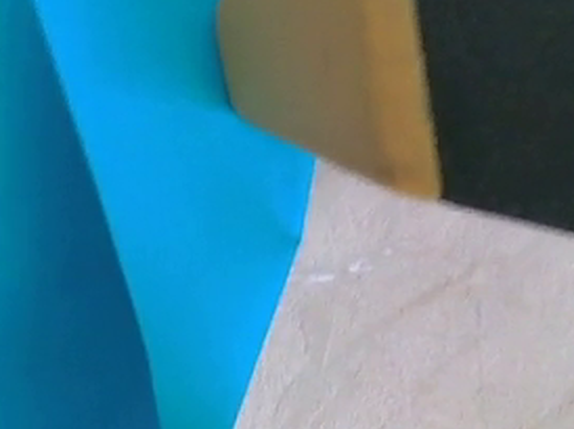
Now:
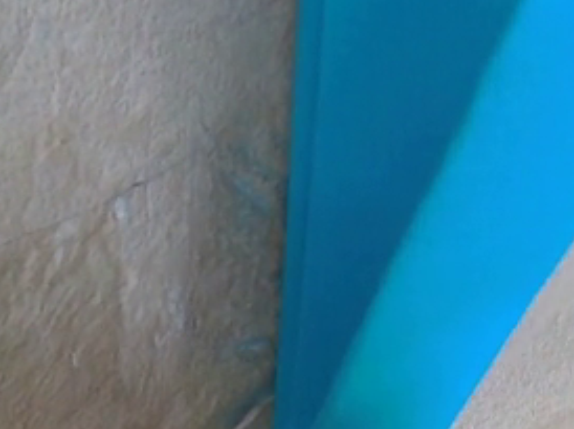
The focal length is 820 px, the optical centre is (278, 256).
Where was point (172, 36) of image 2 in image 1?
out of view
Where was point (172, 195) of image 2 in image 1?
out of view
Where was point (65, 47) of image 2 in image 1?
out of view
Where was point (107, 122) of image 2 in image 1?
out of view
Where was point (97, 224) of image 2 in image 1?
out of view
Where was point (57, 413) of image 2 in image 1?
out of view
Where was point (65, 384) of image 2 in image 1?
out of view
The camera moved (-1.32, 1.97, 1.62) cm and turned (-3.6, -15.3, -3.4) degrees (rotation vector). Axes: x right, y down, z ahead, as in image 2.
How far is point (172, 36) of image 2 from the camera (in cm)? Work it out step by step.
In image 1: out of view, so can't triangulate
Estimated depth: about 8.0 cm
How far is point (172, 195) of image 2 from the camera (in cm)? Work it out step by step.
In image 1: out of view, so can't triangulate
Estimated depth: about 8.2 cm
